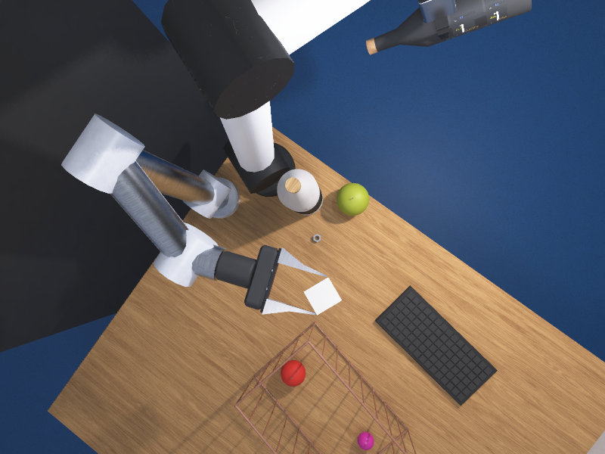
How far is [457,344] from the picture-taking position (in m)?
1.065

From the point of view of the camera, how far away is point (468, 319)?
1.080 m

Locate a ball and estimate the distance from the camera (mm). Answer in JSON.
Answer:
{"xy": [365, 440], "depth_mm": 1059}

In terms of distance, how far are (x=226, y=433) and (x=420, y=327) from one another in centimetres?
59.5

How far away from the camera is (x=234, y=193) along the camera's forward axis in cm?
111.2

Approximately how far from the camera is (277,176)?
974 millimetres

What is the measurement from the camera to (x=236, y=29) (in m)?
0.440

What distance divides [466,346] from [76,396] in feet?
3.528

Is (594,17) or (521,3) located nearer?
(521,3)

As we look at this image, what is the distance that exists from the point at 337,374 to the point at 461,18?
752mm

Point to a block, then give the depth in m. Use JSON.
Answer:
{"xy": [322, 296], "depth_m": 0.727}

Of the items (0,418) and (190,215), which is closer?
(190,215)

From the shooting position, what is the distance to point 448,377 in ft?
3.495

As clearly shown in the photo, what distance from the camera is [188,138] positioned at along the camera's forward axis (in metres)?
1.464

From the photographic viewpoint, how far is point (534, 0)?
1876 mm

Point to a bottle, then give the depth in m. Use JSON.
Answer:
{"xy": [457, 22], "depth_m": 0.785}

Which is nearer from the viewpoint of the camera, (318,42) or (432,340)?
(432,340)

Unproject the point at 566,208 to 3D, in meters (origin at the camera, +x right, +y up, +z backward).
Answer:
(1.161, 0.082, -1.843)

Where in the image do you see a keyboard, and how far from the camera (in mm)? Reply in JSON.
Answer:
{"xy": [435, 345], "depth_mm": 1073}

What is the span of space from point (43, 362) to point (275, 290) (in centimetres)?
160.7

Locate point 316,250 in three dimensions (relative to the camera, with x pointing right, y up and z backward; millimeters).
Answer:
(38, -64, -1122)
